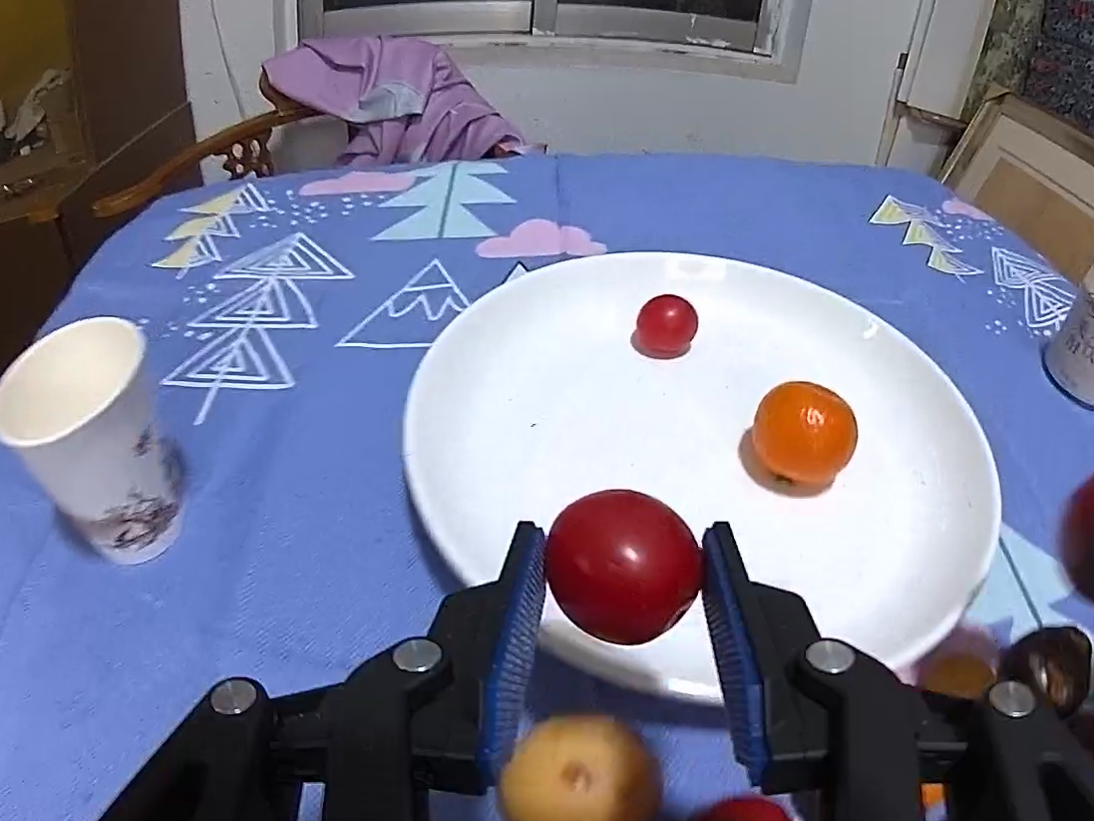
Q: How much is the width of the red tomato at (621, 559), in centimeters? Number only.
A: 3.1
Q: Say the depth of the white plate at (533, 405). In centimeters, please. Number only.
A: 28.1
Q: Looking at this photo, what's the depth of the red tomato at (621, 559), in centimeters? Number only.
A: 11.0
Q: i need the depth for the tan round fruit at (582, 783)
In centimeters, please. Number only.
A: 13.5
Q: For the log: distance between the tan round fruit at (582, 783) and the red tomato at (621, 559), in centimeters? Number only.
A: 7.6
